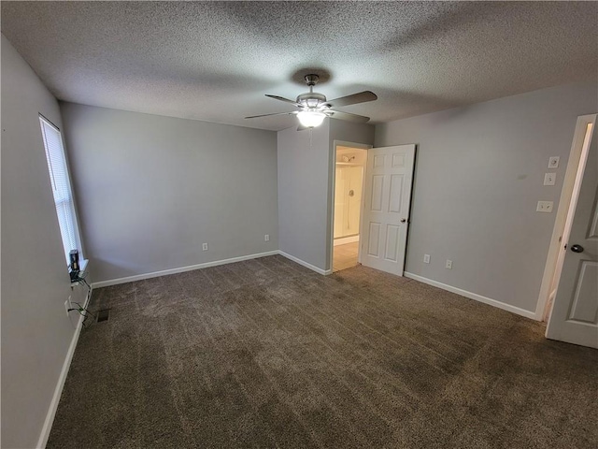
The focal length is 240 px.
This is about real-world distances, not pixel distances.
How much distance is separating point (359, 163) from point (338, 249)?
7.08 feet

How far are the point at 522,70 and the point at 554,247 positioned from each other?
1692 mm

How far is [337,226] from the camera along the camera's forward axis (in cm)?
598

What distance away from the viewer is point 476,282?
9.79 ft

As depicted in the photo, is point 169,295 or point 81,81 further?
point 169,295

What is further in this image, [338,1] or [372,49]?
[372,49]

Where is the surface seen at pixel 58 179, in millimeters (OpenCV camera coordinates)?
(-2527, -476, 2572)

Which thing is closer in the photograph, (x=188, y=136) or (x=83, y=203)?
(x=83, y=203)

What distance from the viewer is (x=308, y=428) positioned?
146cm

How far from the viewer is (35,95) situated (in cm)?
201

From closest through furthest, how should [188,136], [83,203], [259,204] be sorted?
[83,203]
[188,136]
[259,204]

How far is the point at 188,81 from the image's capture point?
2.21m

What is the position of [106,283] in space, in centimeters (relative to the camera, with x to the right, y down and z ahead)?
(-264, 81, 335)

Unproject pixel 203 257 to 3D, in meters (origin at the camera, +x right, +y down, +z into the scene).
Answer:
(-1.59, 0.55, 4.07)

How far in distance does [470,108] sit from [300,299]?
9.83 ft

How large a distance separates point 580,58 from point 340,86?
1.70 m

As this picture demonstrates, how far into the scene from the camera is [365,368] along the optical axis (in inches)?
76.3

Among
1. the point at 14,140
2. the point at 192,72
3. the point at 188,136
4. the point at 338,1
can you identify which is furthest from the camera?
the point at 188,136

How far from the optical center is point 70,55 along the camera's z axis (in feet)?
5.74

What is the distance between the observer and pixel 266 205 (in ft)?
15.0

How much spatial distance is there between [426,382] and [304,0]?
250cm

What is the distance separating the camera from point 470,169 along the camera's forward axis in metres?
2.90

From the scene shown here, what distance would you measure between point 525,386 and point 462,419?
0.66m
